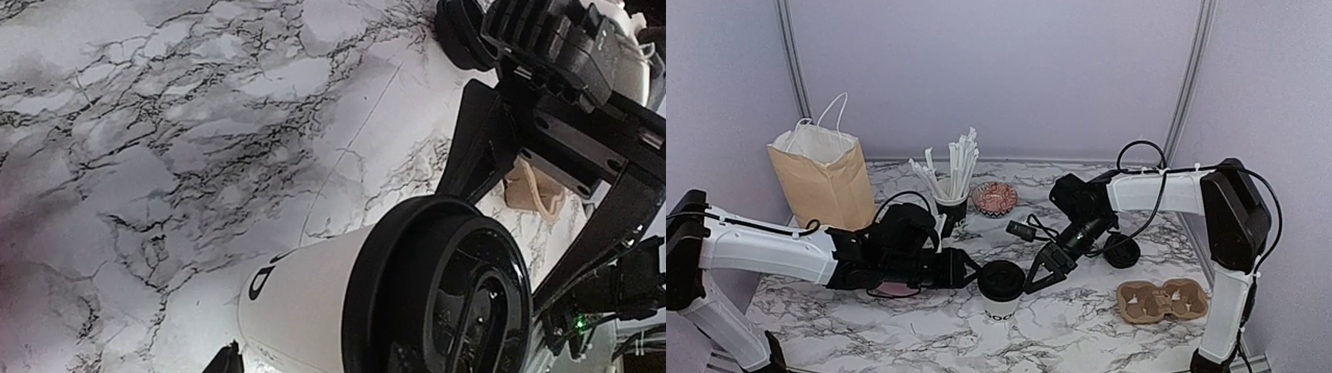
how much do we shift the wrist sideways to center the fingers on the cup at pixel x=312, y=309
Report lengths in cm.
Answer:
0.1 to the left
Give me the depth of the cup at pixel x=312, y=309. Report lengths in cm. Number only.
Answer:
12.1
